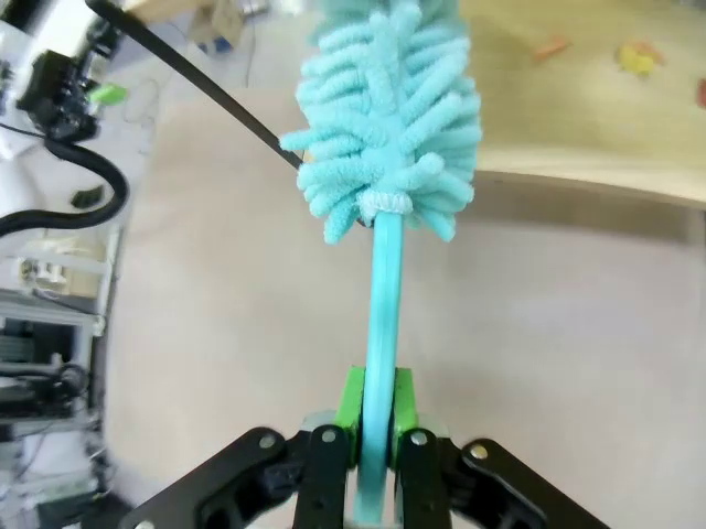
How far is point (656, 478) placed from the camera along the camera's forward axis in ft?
0.88

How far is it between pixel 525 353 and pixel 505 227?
0.12m

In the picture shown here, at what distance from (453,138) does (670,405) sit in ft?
1.15

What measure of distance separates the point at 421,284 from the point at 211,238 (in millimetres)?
310

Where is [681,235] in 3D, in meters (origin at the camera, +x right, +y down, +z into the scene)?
(0.320, -0.040, 0.287)

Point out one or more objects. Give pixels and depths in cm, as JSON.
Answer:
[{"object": "teal fluffy duster", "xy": [387, 121], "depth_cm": 11.7}]

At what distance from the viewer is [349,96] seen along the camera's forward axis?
0.12m

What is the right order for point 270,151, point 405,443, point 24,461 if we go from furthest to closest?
1. point 24,461
2. point 270,151
3. point 405,443

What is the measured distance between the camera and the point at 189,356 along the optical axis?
54.0 centimetres

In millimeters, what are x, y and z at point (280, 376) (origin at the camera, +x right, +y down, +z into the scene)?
(-77, 118, 466)

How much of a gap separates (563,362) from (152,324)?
0.57 meters

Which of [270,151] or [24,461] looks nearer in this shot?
[270,151]

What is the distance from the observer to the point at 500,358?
0.36 metres

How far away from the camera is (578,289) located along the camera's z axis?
1.092 feet

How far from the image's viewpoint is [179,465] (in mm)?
529

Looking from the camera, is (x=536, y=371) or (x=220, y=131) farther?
(x=220, y=131)

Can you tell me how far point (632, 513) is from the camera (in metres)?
0.27

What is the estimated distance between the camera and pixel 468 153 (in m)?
0.13
